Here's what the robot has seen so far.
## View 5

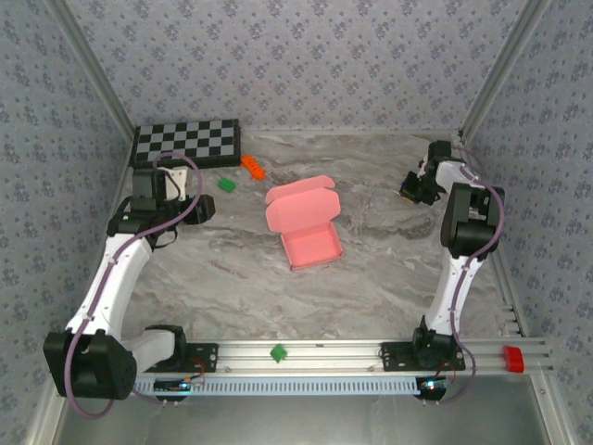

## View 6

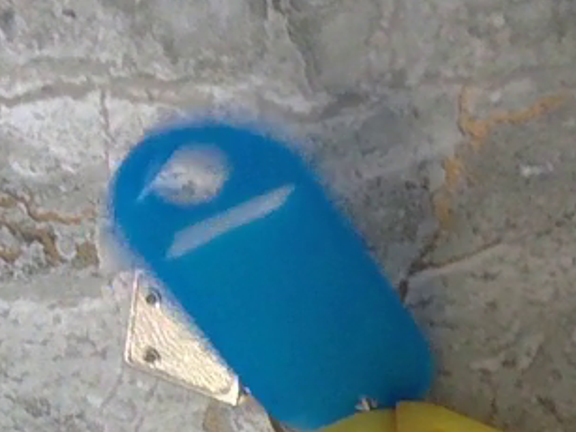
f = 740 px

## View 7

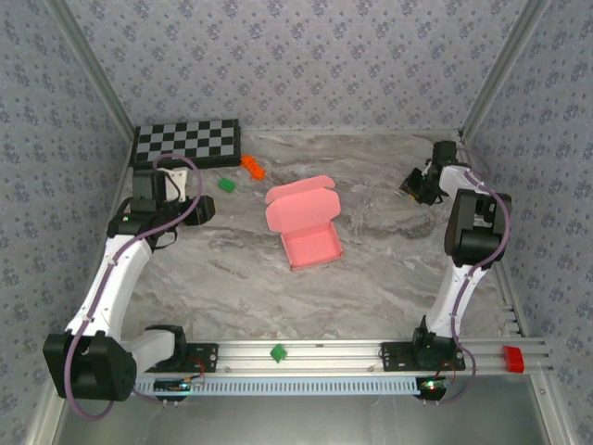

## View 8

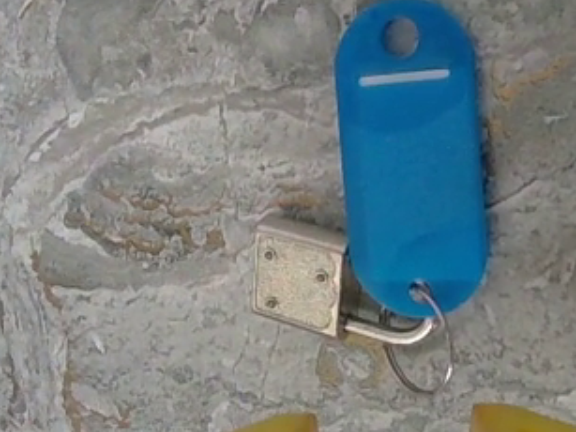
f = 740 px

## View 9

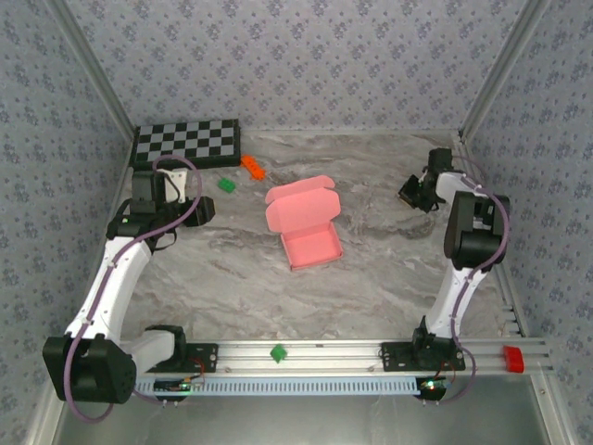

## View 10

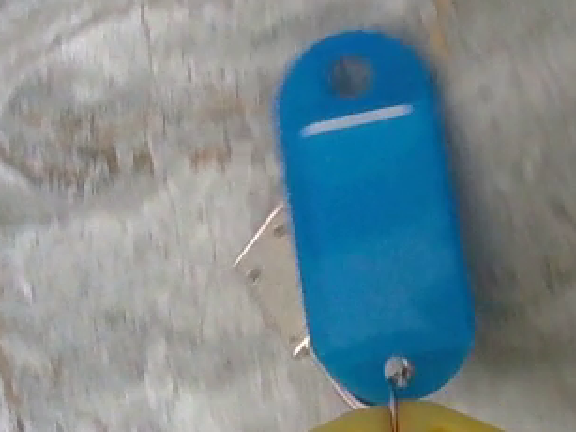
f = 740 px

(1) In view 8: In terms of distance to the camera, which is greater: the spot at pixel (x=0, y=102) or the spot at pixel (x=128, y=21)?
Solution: The spot at pixel (x=0, y=102)
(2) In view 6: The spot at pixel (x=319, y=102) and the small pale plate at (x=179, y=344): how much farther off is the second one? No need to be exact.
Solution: 2 cm
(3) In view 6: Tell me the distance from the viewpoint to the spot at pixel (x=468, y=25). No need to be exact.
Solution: 8 cm
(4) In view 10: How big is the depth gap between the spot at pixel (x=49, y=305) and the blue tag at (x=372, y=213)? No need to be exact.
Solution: 5 cm
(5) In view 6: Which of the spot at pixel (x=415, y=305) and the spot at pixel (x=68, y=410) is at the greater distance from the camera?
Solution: The spot at pixel (x=68, y=410)
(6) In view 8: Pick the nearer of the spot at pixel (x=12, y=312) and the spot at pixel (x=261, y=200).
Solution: The spot at pixel (x=261, y=200)
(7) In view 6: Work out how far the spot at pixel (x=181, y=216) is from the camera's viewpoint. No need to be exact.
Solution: 9 cm
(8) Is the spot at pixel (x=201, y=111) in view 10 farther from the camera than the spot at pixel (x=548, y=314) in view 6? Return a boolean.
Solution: True
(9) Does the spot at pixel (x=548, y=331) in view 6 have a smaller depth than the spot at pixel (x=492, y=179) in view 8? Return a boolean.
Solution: True
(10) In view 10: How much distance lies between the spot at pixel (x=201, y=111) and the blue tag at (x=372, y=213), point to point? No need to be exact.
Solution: 4 cm
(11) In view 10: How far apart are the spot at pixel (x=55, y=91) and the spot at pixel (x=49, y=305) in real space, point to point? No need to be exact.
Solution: 4 cm
